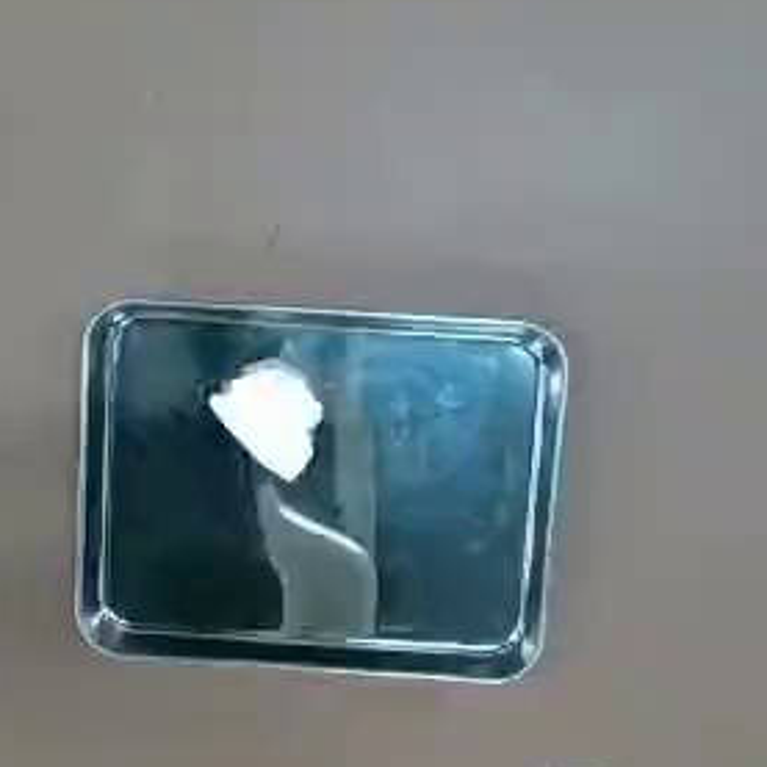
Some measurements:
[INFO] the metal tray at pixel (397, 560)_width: 26.6cm
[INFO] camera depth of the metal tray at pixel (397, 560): 60.8cm
